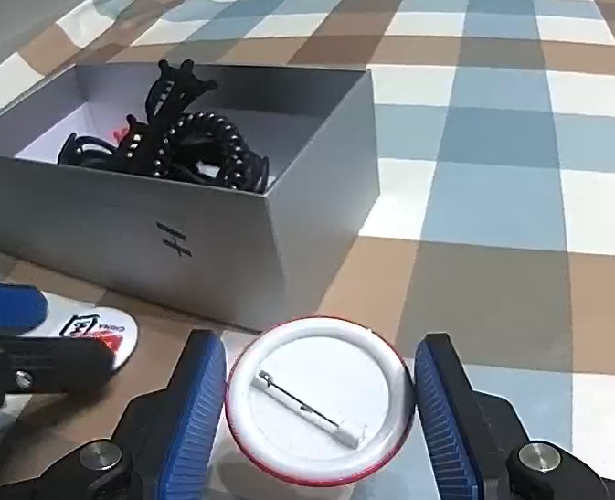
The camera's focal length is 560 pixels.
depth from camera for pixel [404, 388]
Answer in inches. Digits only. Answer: 4.9
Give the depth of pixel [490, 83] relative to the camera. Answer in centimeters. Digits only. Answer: 34.2
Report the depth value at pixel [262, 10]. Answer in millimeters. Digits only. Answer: 535
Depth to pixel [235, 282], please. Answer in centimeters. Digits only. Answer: 19.5
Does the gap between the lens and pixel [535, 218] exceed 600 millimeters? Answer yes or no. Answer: No
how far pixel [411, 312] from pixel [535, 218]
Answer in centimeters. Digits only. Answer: 7.7
